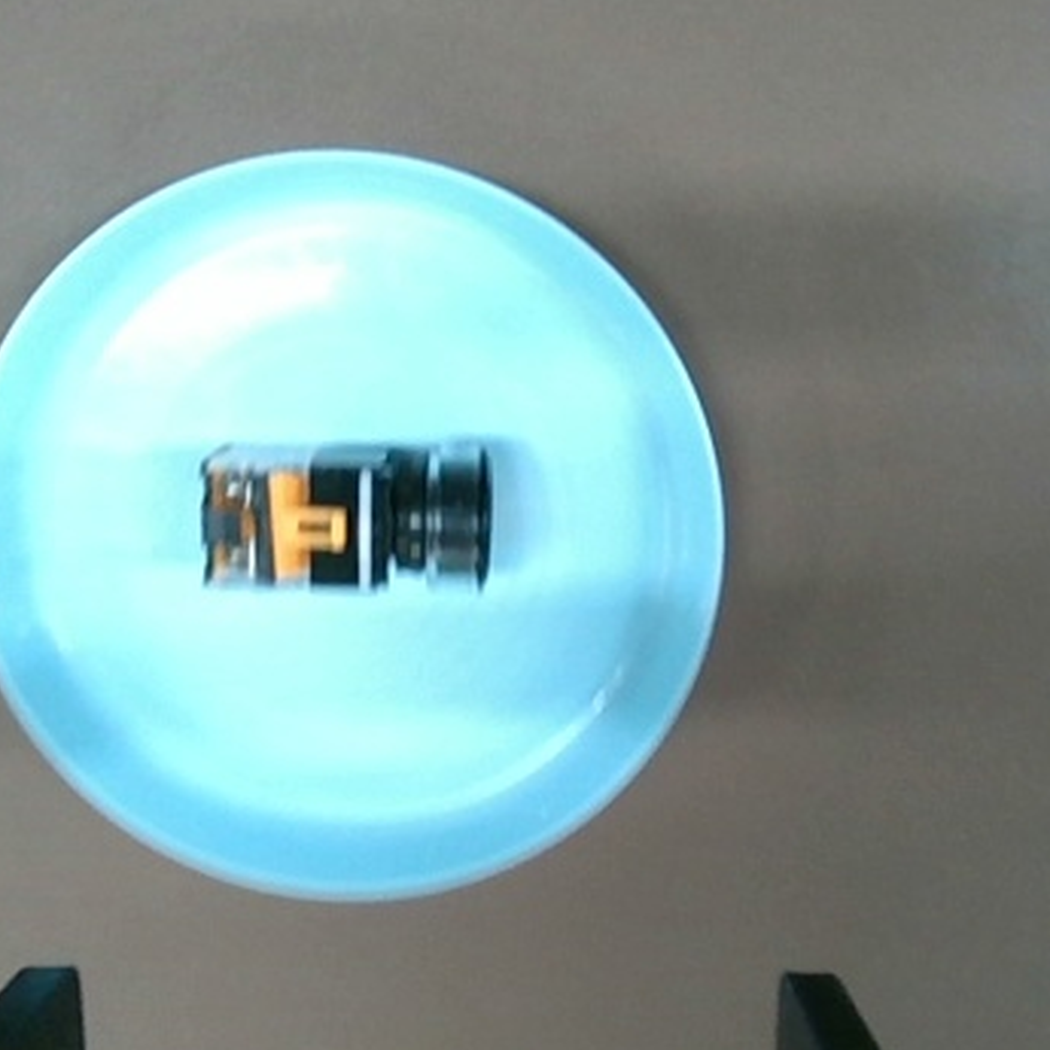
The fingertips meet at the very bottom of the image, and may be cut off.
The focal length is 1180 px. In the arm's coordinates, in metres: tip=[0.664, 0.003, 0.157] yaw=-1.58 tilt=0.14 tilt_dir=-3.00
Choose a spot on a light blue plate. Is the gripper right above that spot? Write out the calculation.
Light blue plate: pixel (394, 744)
Spot straight below the gripper: (451, 693)
Error right in the image ≈ -0.016 m
Error up in the image ≈ -0.014 m
Image right, in the arm's axes = (cos(yaw), sin(yaw)) = (cos(-1.58), sin(-1.58)) = (-0.009, -1.000)
Image up, in the arm's axes = (-sin(yaw), cos(yaw)) = (1.000, -0.009)
Move = error right · image right + error up · image up = -0.016 · (-0.009, -1.000) + (-0.014) · (1.000, -0.009) = (-0.014, 0.016) m
New position = tip + move = (0.664, 0.003) + (-0.014, 0.016) = (0.650, 0.019) m
Length of the move = √((-0.014)² + 0.016²) = 0.021 m
Lined up (within 0.02 m)? 0.021 ≥ 0.02, so no
